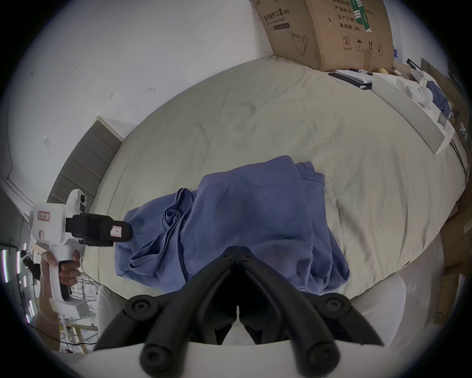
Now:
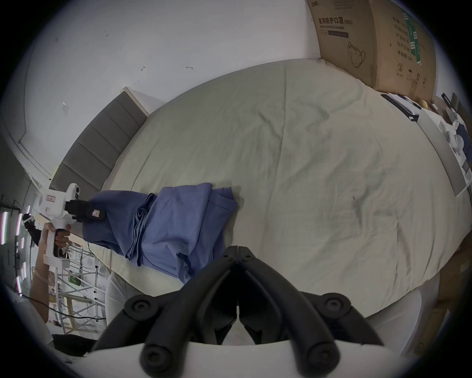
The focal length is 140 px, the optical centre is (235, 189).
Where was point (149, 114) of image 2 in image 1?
[123, 138]
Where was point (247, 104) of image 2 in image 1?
[193, 117]
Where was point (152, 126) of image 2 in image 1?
[124, 150]
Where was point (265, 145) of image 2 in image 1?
[197, 152]
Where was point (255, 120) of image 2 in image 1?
[194, 131]
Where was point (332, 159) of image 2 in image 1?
[252, 150]
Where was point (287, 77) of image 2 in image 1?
[232, 82]
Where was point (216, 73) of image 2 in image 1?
[177, 90]
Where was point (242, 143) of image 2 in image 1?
[181, 154]
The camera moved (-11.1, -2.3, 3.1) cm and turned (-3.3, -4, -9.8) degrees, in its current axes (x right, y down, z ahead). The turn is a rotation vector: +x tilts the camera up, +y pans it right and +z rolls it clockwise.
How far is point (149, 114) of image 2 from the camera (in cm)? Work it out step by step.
In image 1: (123, 138)
Lens distortion: too large to triangulate
Depth by eye ≈ 102.9 cm
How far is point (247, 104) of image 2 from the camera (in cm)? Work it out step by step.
In image 1: (193, 117)
Lens distortion: too large to triangulate
Depth by eye ≈ 39.2 cm
